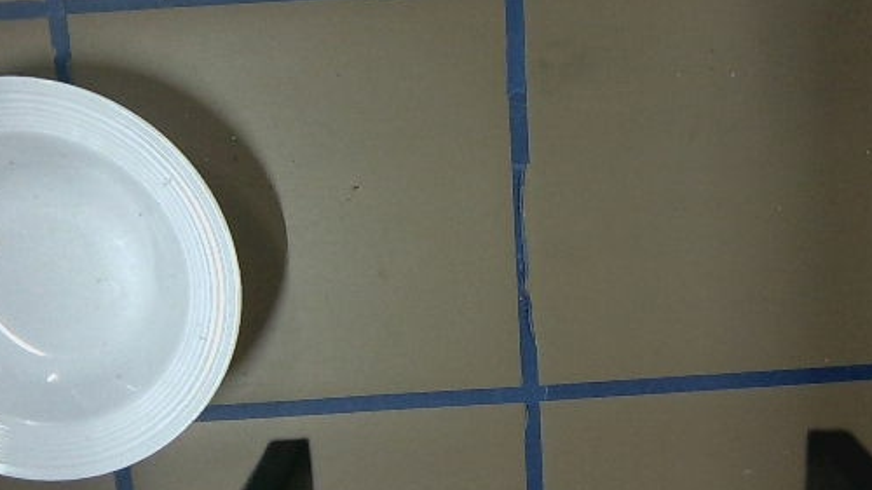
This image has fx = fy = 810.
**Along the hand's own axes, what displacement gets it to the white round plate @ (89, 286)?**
Go 23.9 cm left, 4.6 cm down and 29.0 cm forward.

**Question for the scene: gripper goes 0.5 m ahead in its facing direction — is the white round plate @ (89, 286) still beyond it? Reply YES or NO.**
NO

